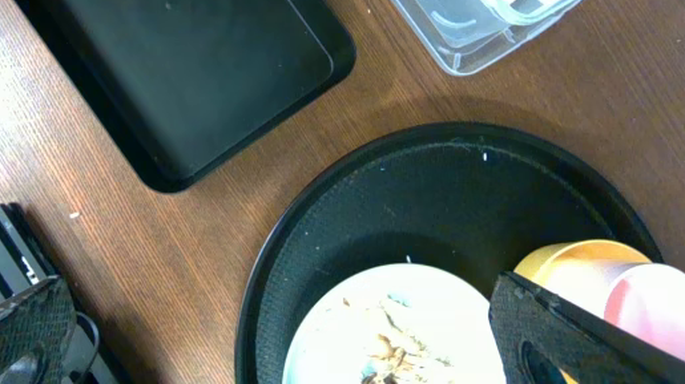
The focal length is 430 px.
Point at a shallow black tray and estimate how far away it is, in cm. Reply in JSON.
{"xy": [454, 195], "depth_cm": 36.5}
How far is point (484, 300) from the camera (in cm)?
34.8
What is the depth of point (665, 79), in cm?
39.1
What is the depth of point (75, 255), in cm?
34.2
